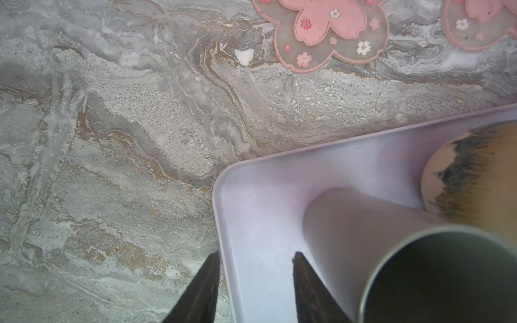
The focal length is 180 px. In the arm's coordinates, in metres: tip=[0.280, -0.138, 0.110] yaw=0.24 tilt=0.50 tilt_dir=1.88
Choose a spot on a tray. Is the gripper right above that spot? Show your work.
Tray: pixel (266, 189)
Going straight down, the gripper lands at: (258, 212)
Gap right in the picture: about 0.009 m
Gap up in the picture: about 0.024 m
Picture right, in the arm's axes = (cos(yaw), sin(yaw)) = (cos(0.24), sin(0.24)) = (0.971, 0.238)
Picture up, in the arm's axes = (-sin(yaw), cos(yaw)) = (-0.238, 0.971)
Move = gap right * picture right + gap up * picture up = 0.009 * (0.971, 0.238) + 0.024 * (-0.238, 0.971) = (0.003, 0.025) m
New position = tip + move = (0.280, -0.138) + (0.003, 0.025) = (0.283, -0.113) m
Distance to move = sqrt(0.003^2 + 0.025^2) = 0.025 m
Lined up (within 0.02 m)? 0.025 >= 0.02, so no
